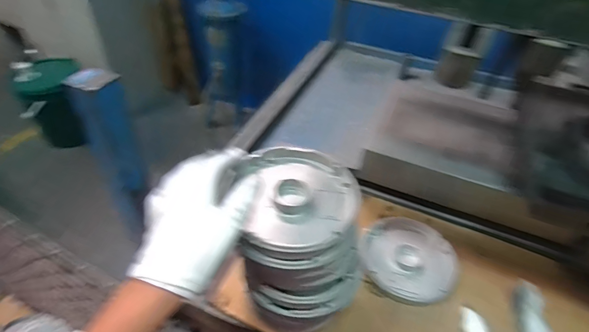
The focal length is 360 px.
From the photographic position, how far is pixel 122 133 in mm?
2217

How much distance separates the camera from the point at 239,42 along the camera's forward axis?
5.720 feet

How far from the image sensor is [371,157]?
59.6cm

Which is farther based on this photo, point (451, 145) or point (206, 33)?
point (206, 33)

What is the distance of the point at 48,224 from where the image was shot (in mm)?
1995

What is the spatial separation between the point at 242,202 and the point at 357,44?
112.9cm

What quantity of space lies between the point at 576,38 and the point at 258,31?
1.639m

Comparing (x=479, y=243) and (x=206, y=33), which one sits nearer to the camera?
(x=479, y=243)

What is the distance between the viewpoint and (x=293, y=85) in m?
1.114

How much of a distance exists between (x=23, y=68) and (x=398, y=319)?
1856 millimetres

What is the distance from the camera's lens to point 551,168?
1.550ft

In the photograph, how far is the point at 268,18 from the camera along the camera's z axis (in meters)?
1.721

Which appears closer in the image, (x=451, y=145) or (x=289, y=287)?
(x=289, y=287)

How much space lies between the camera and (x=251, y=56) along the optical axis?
1822 mm

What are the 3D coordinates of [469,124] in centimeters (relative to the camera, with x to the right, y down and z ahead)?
(31.8, -7.6, 64.8)

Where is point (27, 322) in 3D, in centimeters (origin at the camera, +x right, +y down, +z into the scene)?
(-71.9, 42.2, 96.3)

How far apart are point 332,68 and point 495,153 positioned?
745 mm

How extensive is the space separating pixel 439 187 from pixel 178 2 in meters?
2.002

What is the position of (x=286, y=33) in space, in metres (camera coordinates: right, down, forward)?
(-0.041, -0.672, 1.815)

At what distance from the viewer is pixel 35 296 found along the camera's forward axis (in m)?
1.164

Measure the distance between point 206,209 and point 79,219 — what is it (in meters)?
2.208

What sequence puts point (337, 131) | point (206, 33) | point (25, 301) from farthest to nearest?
point (206, 33), point (25, 301), point (337, 131)

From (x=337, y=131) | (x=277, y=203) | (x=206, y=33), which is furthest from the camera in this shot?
(x=206, y=33)
